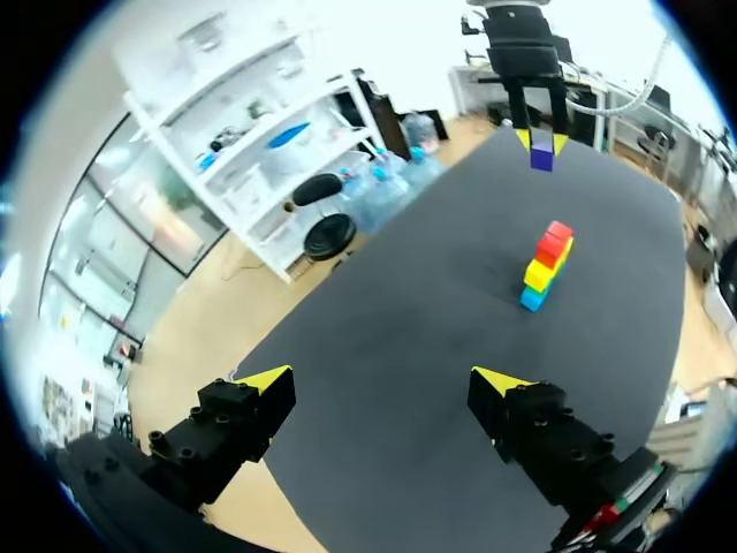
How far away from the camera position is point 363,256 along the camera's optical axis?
50.6cm

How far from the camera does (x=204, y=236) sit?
2.506m

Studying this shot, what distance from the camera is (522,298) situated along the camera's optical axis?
327 mm

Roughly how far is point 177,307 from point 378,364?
309.5 centimetres

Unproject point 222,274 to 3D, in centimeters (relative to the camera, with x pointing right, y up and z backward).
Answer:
(-163.5, 7.3, -214.6)

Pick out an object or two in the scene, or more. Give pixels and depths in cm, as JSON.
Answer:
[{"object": "purple cube", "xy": [541, 156], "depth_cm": 22.2}]

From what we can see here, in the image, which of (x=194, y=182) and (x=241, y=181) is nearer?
(x=194, y=182)

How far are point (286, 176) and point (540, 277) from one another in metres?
1.554

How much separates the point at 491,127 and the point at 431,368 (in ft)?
8.881

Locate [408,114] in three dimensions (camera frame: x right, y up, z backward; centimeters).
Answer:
(25.5, 151.0, -180.6)

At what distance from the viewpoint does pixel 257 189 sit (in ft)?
3.954

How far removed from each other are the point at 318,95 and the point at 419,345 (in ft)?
4.830

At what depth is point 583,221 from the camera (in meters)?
0.365

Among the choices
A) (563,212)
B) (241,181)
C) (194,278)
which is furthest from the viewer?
(194,278)

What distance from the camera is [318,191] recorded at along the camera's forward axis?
1.178 m

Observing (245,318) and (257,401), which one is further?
(245,318)

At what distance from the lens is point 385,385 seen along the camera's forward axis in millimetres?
342

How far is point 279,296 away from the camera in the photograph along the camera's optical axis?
1.645m
